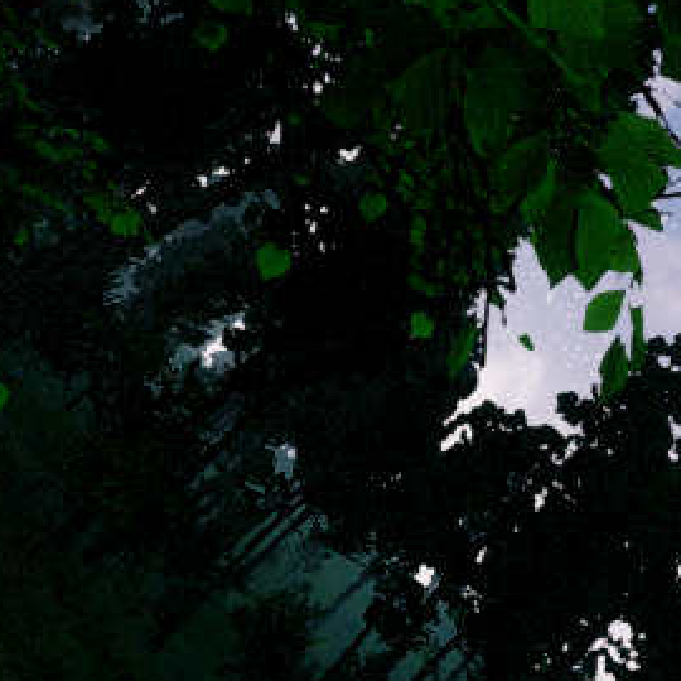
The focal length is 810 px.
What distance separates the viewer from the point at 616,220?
1725mm

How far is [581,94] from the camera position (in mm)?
1801

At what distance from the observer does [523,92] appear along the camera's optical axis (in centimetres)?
194

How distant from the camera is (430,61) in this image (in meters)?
2.03

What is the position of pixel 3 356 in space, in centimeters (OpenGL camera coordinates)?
(-2207, -64, -5395)

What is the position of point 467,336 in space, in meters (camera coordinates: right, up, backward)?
(0.36, 0.03, -2.29)

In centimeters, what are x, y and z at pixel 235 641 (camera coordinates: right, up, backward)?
(-764, -2129, -6362)

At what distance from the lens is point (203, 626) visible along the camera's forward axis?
61339 millimetres

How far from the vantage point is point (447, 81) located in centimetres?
202

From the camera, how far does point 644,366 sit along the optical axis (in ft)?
184

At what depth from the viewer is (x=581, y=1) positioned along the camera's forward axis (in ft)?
4.78

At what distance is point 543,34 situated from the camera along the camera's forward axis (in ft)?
12.2
